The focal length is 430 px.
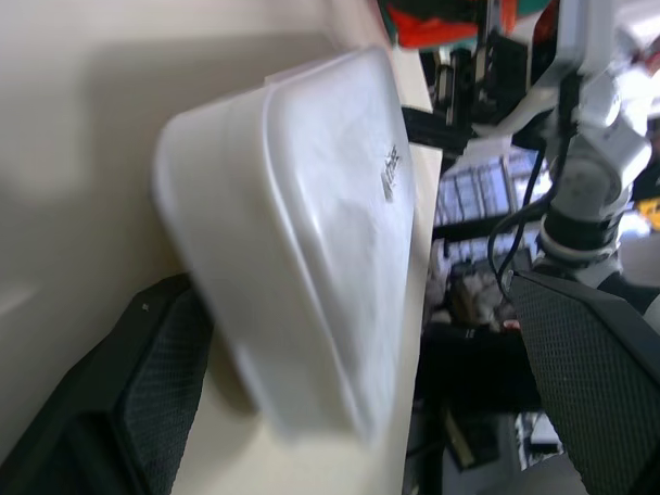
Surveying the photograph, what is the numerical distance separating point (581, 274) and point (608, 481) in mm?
352

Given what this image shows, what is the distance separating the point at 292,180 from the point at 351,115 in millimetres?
52

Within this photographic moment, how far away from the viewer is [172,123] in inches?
2.97

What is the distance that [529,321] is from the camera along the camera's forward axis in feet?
0.304

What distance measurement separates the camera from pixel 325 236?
76 millimetres

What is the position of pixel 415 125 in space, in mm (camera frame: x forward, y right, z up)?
(245, 49, 70)

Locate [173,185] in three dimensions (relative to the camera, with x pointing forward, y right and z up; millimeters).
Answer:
(73, -27, 11)

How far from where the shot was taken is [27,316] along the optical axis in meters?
0.069

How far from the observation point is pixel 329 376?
0.272ft

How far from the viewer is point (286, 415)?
89 millimetres

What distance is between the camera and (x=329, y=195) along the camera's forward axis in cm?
8.4

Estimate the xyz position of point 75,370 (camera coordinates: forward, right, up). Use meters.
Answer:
(0.062, -0.037, -0.018)

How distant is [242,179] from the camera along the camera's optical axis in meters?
0.069

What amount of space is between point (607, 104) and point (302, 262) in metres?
0.281

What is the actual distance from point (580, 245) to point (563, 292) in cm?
32.1

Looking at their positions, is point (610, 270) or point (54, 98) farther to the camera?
point (610, 270)

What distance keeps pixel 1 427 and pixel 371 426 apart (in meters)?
0.064

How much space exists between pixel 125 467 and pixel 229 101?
0.199 ft

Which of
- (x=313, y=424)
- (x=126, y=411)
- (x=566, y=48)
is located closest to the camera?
(x=126, y=411)

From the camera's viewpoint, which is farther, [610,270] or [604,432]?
[610,270]

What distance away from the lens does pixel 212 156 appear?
0.232 ft

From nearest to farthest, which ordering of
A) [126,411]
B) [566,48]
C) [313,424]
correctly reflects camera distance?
[126,411]
[313,424]
[566,48]
